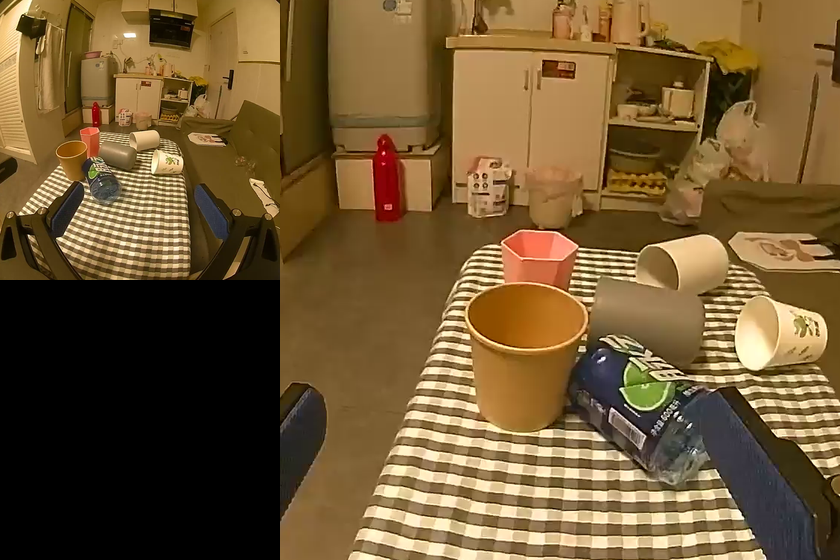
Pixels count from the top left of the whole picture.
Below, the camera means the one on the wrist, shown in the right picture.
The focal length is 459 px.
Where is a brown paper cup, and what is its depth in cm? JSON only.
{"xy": [526, 366], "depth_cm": 29.6}
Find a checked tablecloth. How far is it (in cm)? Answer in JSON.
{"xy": [566, 554], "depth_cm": 23.7}
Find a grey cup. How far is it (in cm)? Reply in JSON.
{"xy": [649, 319], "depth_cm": 38.3}
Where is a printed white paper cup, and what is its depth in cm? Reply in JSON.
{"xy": [780, 332], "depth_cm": 36.1}
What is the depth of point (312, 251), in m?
1.70
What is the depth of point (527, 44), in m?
1.88
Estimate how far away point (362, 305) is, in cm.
140.0
